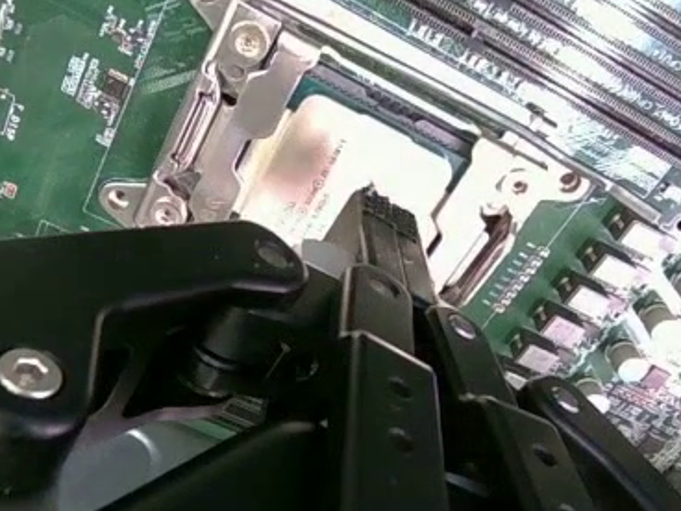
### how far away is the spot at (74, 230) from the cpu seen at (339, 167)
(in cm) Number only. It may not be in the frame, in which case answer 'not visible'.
7.1

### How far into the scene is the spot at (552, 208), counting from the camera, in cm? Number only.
18.1

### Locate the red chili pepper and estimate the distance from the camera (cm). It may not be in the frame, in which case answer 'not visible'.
not visible

